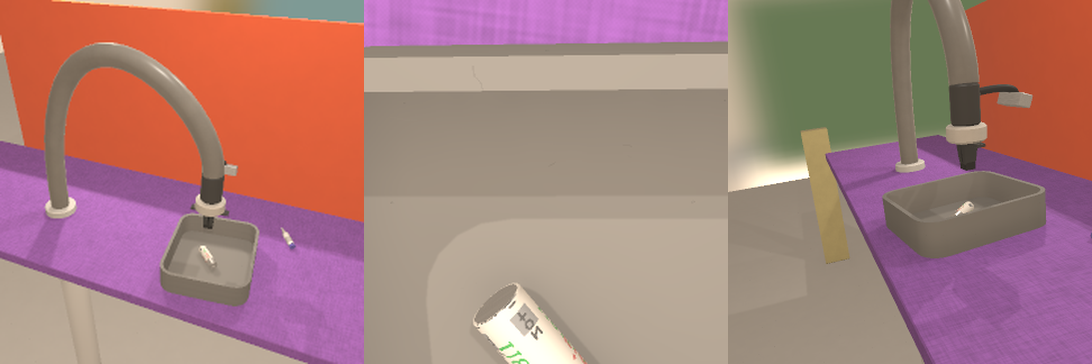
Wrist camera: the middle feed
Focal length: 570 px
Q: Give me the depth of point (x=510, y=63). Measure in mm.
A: 131 mm from the camera.
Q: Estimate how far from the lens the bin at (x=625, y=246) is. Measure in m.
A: It's 0.20 m away.
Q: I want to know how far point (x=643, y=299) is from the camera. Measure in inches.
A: Maybe 8 in.
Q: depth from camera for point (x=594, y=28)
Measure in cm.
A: I'd say 18 cm.
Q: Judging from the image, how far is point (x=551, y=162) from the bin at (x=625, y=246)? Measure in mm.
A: Estimated: 40 mm.
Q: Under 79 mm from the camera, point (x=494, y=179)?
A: no
